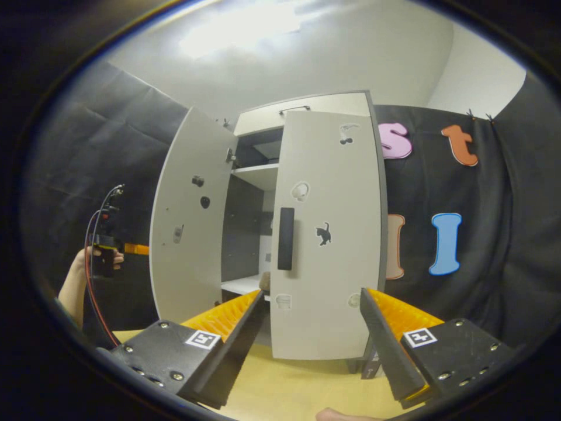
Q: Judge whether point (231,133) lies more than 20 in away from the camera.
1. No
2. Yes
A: 2.
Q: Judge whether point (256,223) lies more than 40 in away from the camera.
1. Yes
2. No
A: 2.
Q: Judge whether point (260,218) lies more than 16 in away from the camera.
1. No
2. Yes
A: 2.
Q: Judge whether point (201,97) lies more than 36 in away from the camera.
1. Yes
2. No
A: 1.
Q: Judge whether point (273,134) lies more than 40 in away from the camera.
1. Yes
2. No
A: 2.
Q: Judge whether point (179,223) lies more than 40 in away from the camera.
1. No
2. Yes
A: 1.
